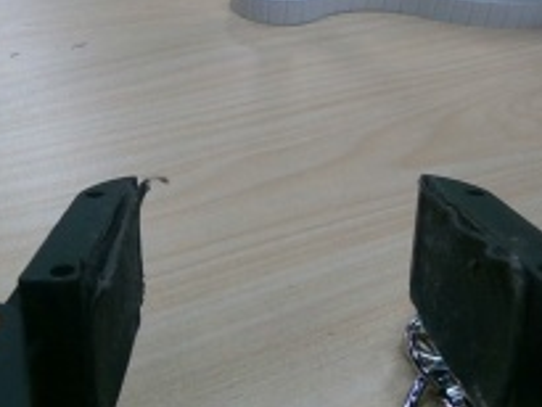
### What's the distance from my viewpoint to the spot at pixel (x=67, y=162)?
21.4 centimetres

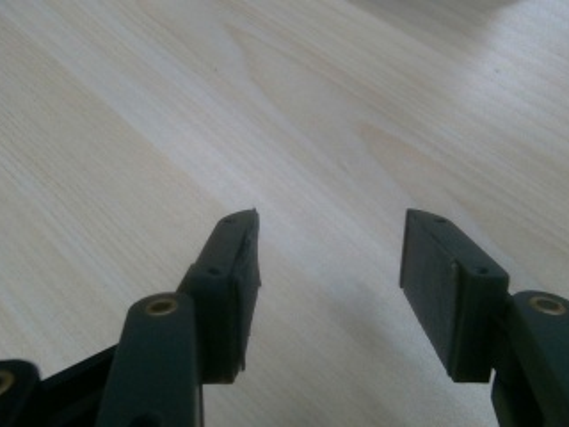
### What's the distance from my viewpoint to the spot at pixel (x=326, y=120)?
16.8 centimetres

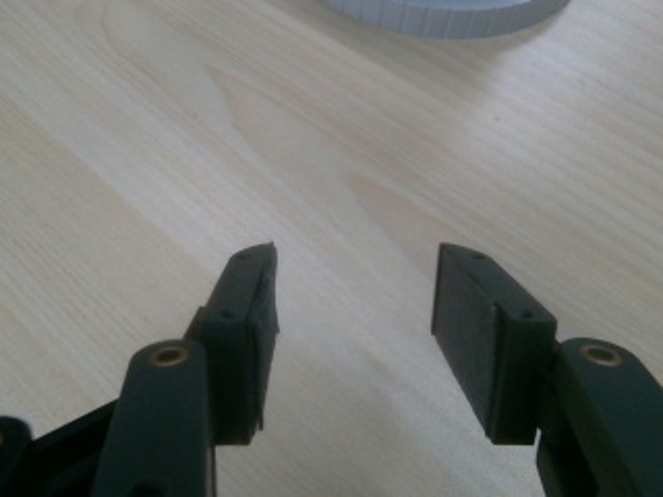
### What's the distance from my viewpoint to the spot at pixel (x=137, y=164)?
18.0 centimetres

